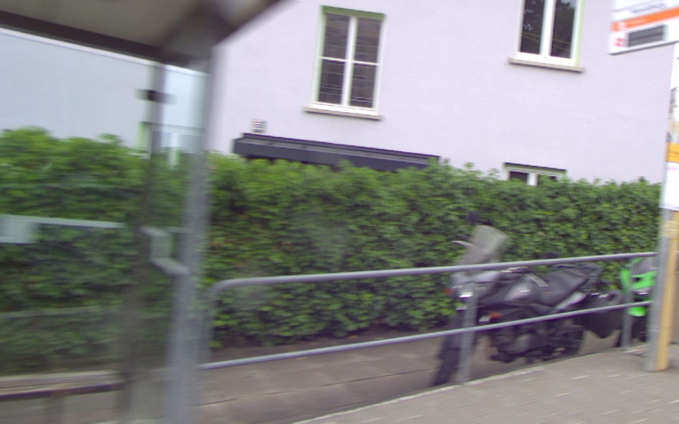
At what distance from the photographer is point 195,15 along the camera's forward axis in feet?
8.48

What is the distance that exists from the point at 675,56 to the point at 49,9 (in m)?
4.33

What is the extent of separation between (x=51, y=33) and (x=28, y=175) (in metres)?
2.10

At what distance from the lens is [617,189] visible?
8121 millimetres

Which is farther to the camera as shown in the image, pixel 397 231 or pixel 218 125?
pixel 218 125

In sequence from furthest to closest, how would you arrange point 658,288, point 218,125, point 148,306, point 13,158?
point 218,125, point 148,306, point 13,158, point 658,288

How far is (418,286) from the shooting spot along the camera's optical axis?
6.90 meters

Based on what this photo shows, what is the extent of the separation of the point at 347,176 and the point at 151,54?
10.2ft

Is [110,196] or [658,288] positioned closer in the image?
[658,288]

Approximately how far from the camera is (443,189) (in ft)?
23.0

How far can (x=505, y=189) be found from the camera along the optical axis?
7.39 m

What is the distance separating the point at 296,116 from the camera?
955 centimetres

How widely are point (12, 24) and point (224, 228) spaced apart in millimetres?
2903

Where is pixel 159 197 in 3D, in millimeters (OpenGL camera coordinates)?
(-1702, 135, -5925)

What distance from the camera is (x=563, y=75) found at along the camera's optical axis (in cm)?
927

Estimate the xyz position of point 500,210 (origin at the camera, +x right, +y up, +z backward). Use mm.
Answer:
(2079, 20, -7336)

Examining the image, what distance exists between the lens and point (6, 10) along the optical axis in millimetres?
3482

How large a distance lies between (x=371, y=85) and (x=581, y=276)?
7.32 meters

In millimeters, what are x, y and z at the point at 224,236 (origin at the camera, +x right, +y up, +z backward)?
(-1157, -246, -6229)

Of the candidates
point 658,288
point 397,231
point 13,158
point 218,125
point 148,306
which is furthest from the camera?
point 218,125

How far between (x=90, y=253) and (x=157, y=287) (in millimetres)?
689

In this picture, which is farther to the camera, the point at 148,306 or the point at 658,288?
the point at 148,306

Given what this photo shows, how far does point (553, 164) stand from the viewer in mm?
9382
